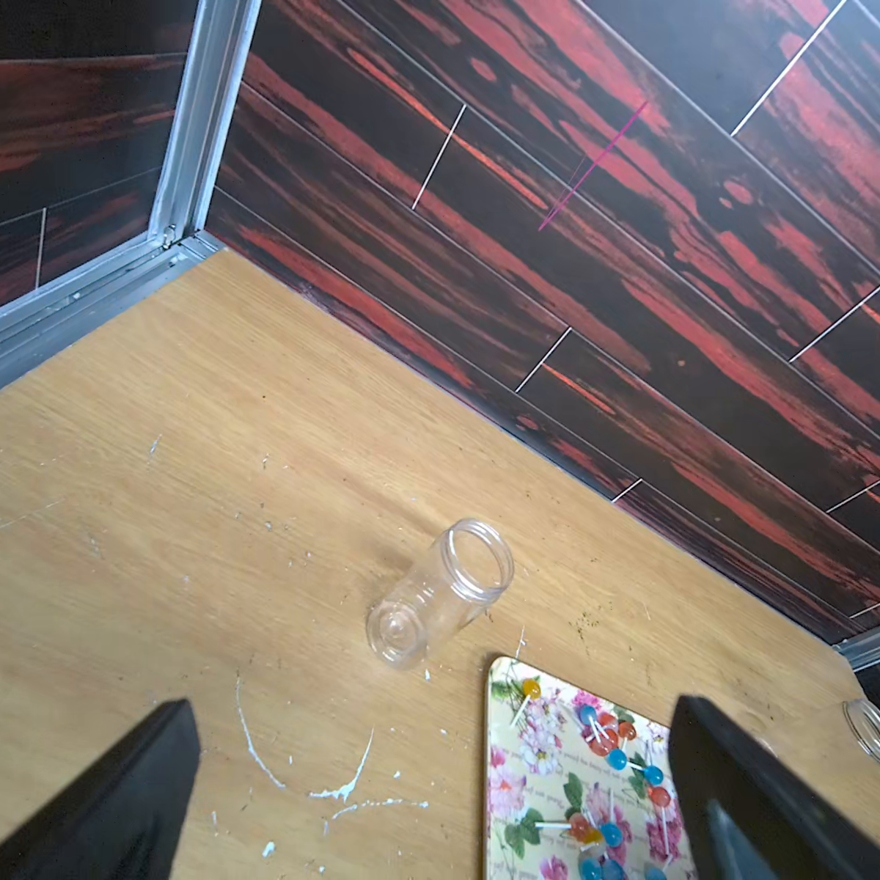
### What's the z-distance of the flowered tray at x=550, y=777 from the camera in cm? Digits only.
37.6

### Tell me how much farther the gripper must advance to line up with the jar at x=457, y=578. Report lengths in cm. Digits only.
17.3

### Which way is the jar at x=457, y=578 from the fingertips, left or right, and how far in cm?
2.1 right

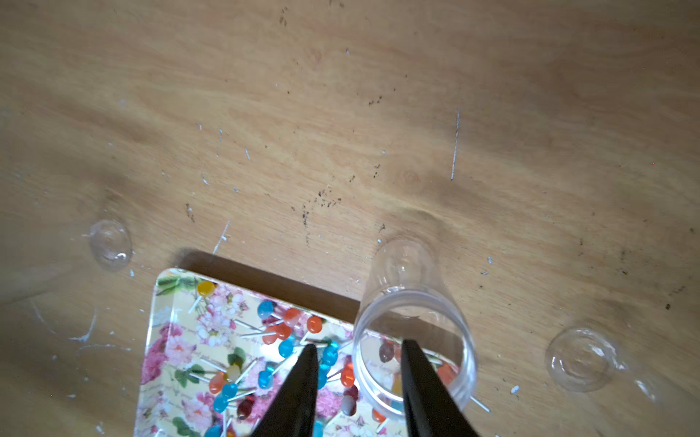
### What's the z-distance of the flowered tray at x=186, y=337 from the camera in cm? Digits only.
24.9

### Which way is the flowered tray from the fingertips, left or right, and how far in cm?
17.4 left

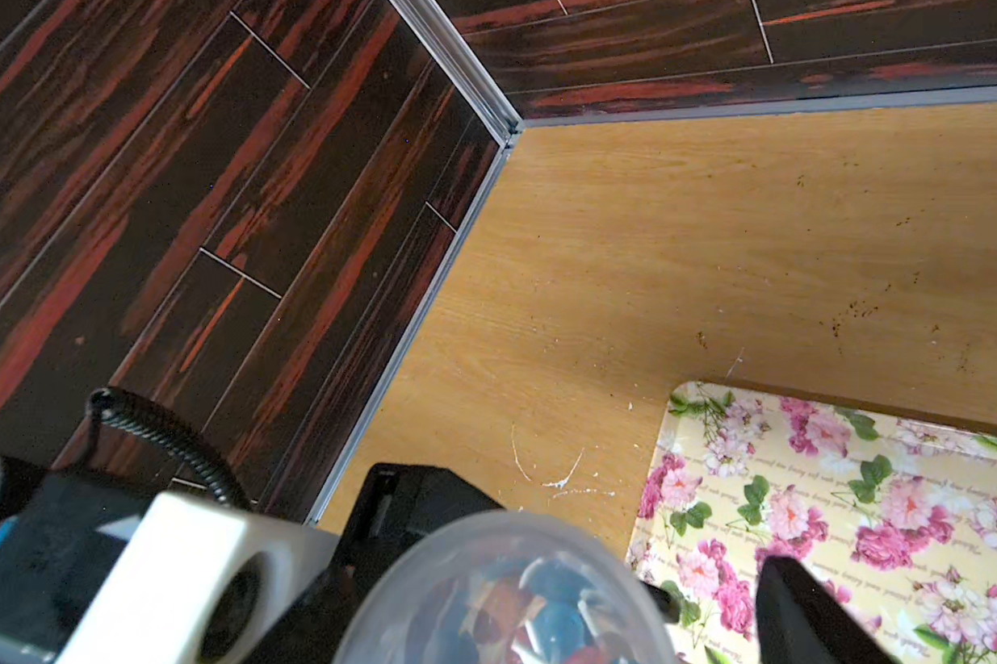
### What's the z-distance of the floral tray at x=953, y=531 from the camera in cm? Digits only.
36.2

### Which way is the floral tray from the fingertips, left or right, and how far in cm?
27.0 right

